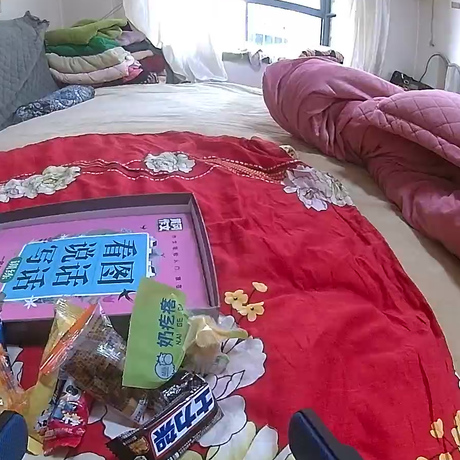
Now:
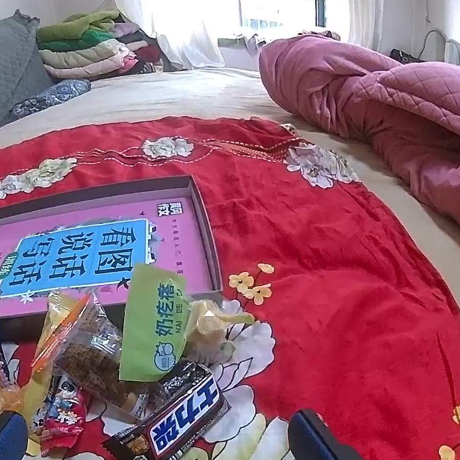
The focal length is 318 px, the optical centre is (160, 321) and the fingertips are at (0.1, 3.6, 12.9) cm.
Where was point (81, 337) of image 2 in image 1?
[88, 344]
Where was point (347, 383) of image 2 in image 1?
[332, 398]
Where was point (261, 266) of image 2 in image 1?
[255, 285]
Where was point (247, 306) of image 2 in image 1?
[241, 322]
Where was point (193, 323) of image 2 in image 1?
[192, 336]
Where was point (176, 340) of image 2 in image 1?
[176, 351]
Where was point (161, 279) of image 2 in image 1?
[164, 293]
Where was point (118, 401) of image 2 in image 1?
[120, 405]
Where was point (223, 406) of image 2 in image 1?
[217, 413]
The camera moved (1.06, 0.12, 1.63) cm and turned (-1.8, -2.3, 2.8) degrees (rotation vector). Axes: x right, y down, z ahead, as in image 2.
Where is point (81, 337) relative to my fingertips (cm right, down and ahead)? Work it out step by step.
Same point in image 1: (88, 344)
Lens distortion: small
With the camera's turn undone = (88, 344) rotated by (1.8, 2.3, -2.8) degrees = (102, 337)
Shift in x = 102 − 81 = 21 px
Pixels from centre = 102 − 160 = -58 px
Depth = (focal length × move right − pixels from centre × move ahead) ÷ shift = (318 × 1.06 − (-58) × 1.63) ÷ 21 = (337.08 − (-94.54)) ÷ 21 = 431.62 ÷ 21 = 20.6 cm
Right of the camera = (x − centre x) × depth ÷ focal length = (81 − 160) × 20.6 ÷ 318 = -5.1 cm
Down from the camera = (y − centre y) × depth ÷ focal length = (337 − 321) × 20.6 ÷ 318 = 1.0 cm
Offset = (right, down, depth) − fingertips = (-5.1, 1.0, 20.6) − (0.1, 3.6, 12.9) = (-5.2, -2.6, 7.7) cm
Between the fingers? no
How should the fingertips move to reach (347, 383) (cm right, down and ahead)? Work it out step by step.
Same point in image 1: (332, 398)
Lens distortion: too large to triangulate
Estimated depth ≈ 20.0 cm
Right of the camera ≈ 13.7 cm
Down from the camera ≈ 4.6 cm
Offset = (right, down, depth) − fingertips = (13.7, 4.6, 20.0) − (0.1, 3.6, 12.9) = (13.6, 1.0, 7.1) cm
Between the fingers? no
